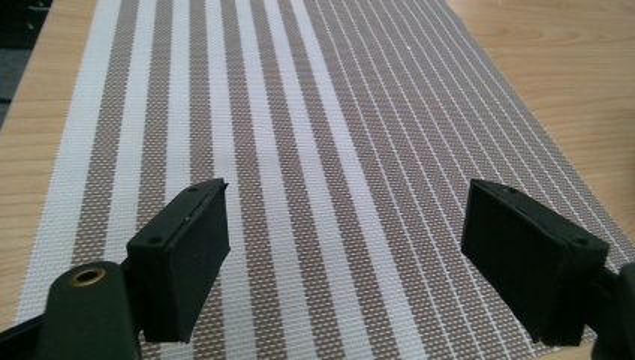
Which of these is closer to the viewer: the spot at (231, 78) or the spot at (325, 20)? That would be the spot at (231, 78).
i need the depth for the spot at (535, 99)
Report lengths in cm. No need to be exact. I'd estimate 26 cm.
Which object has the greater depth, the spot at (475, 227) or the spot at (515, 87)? That's the spot at (515, 87).
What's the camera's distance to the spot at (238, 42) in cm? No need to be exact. Roughly 22 cm.
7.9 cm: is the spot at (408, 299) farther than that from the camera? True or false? True.
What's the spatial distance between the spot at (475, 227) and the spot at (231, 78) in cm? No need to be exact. Best guess: 17 cm.
